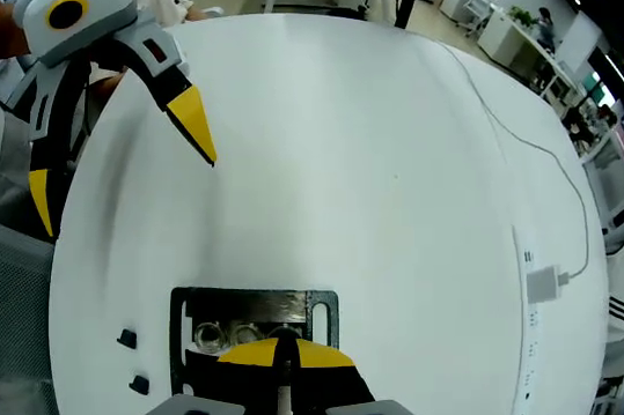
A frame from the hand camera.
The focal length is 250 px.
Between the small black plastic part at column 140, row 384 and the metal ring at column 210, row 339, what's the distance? 0.105 meters
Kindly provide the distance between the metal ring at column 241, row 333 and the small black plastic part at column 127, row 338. 0.118 meters
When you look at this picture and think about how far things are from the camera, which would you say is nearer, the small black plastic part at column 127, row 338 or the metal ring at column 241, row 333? the metal ring
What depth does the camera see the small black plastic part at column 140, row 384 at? 0.156 meters
